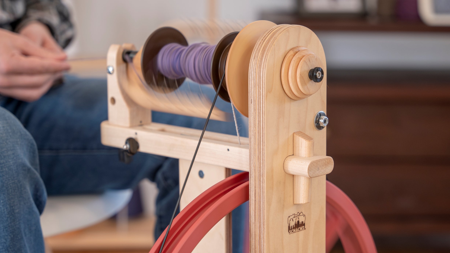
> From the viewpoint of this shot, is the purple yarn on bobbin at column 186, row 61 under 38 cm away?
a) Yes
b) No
b) No
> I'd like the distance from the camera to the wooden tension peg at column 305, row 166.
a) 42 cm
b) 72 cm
b) 72 cm
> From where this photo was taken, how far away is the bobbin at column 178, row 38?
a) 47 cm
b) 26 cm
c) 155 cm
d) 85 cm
d) 85 cm
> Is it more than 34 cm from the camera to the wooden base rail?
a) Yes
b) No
a) Yes
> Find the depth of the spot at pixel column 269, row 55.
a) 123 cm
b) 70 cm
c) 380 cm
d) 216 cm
b) 70 cm
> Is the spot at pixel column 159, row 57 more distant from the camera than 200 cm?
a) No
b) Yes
a) No
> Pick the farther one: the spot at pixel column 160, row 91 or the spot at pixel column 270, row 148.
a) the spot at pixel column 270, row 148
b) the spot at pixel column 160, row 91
b) the spot at pixel column 160, row 91
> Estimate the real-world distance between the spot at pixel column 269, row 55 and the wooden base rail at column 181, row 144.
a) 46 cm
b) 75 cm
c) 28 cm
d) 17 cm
d) 17 cm
